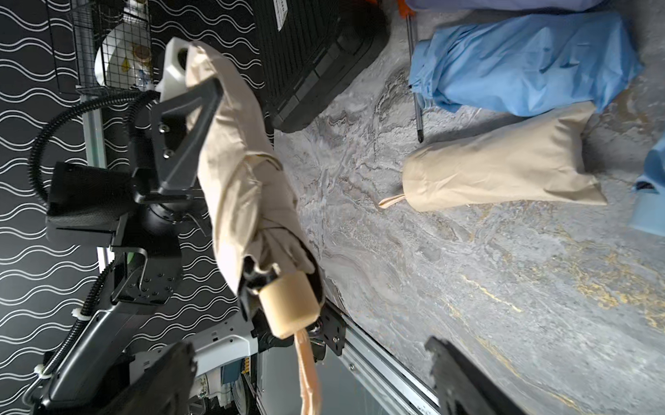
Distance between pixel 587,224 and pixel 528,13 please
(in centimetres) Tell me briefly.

Roughly 17.9 cm in a straight line.

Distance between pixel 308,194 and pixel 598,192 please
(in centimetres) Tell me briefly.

Roughly 46.3 cm in a straight line.

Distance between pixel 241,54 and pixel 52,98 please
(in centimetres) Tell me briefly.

Roughly 40.4 cm in a straight line.

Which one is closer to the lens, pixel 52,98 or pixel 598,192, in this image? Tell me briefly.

That would be pixel 598,192.

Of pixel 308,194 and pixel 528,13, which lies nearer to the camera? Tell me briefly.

Pixel 528,13 is in front.

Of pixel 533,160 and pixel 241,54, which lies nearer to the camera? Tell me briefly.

It looks like pixel 533,160 is nearer.

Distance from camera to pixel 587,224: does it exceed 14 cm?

Yes

